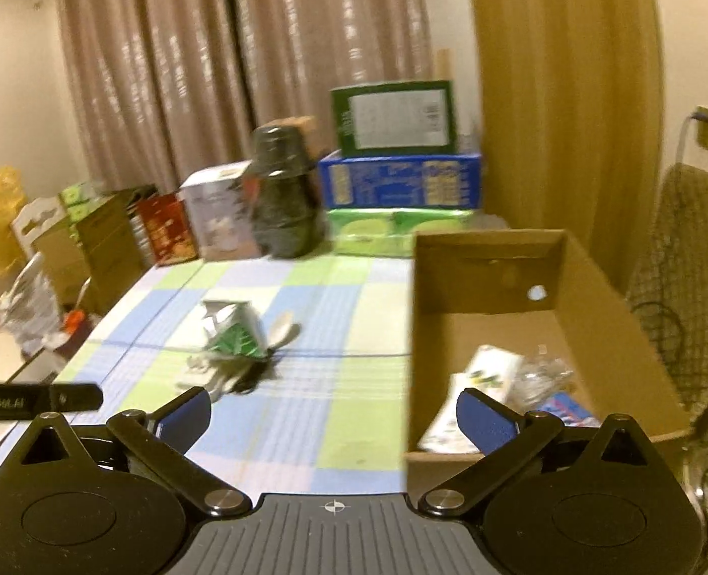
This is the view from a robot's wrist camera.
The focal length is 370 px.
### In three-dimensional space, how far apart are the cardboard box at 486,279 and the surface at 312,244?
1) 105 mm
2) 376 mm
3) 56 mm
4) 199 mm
2

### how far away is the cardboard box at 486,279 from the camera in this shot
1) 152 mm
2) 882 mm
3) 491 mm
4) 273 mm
3

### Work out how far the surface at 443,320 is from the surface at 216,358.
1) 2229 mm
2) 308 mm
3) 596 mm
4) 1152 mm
2

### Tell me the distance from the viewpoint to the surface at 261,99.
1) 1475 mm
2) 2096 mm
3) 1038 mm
1

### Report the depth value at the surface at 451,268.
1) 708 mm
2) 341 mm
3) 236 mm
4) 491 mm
4

